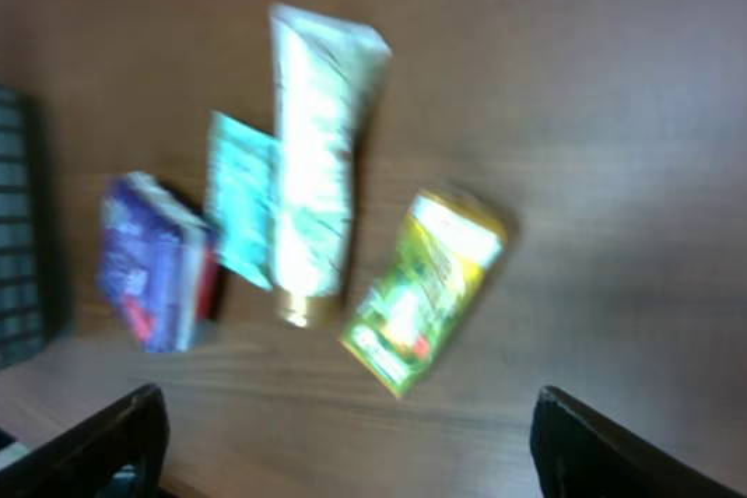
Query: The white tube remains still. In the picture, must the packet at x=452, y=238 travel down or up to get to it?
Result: up
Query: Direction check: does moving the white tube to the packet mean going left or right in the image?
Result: right
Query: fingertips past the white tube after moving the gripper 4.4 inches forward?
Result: no
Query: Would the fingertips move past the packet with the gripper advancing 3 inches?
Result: no
